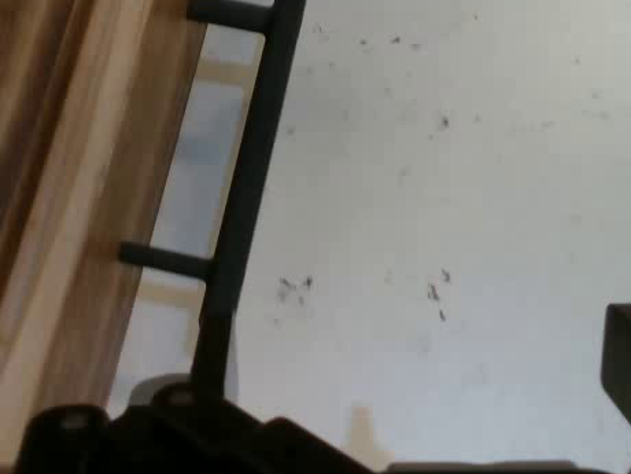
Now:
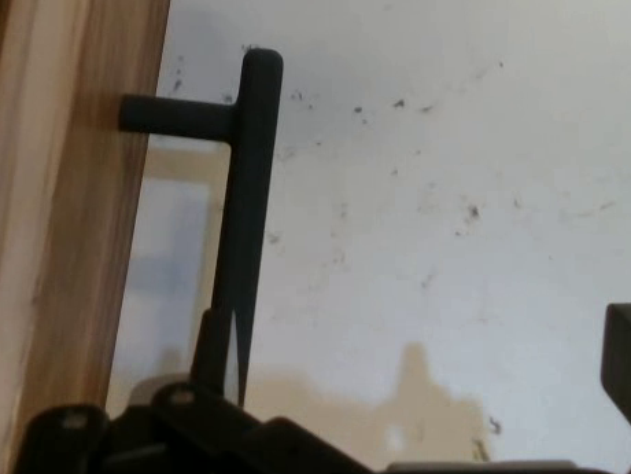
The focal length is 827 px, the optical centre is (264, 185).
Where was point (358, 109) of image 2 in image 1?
[363, 41]
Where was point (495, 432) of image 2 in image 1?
[445, 282]
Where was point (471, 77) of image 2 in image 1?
[452, 26]
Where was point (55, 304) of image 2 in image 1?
[135, 110]
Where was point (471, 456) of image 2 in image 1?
[424, 298]
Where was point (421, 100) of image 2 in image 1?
[413, 39]
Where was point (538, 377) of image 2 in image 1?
[481, 245]
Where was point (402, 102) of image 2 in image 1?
[398, 39]
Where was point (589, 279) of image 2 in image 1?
[528, 178]
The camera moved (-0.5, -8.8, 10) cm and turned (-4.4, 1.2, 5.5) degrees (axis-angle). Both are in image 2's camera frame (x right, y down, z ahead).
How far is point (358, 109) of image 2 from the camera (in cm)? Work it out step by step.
Match in image 1: (363, 41)
Lens distortion: small
With the camera's turn undone = (363, 41) rotated by (4.4, -1.2, -5.5) degrees = (329, -33)
Parallax in y = -33 - 109 = -142 px
Pixels from centre = -33 - 185 = -218 px
Depth = (focal length * move down - pixels from centre * move ahead) / parallax = (827 * (-8.8) - (-218) * 10) / (-142) = (-7277.6 - (-2180)) / (-142) = -5097.6 / (-142) = 35.9 cm
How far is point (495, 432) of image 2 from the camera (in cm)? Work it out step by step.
Match in image 1: (445, 282)
Lens distortion: small
With the camera's turn undone = (445, 282) rotated by (4.4, -1.2, -5.5) degrees = (431, 201)
Parallax in y = 201 - 432 = -231 px
Pixels from centre = 201 - 185 = 16 px
Depth = (focal length * move down - pixels from centre * move ahead) / parallax = (827 * (-8.8) - 16 * 10) / (-231) = (-7277.6 - 160) / (-231) = -7437.6 / (-231) = 32.2 cm
